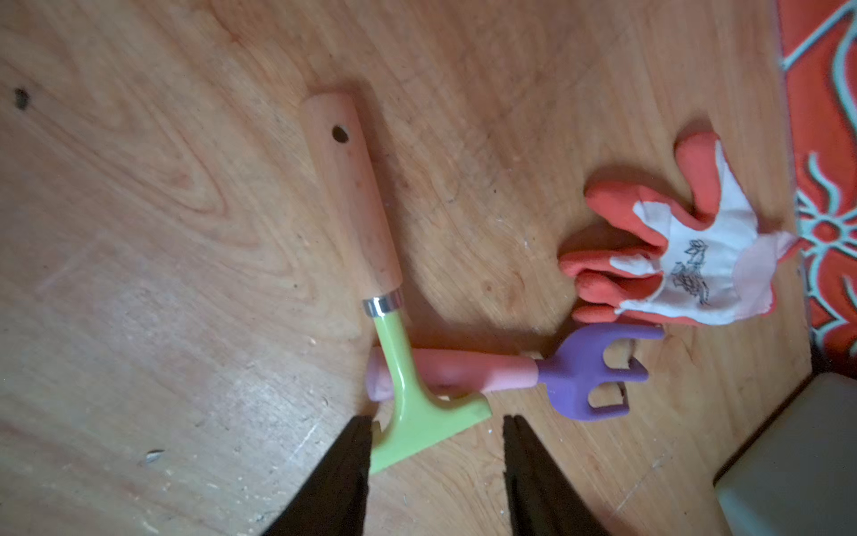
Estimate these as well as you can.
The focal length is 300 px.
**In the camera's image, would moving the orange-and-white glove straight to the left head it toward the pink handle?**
yes

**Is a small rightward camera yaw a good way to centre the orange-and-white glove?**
yes

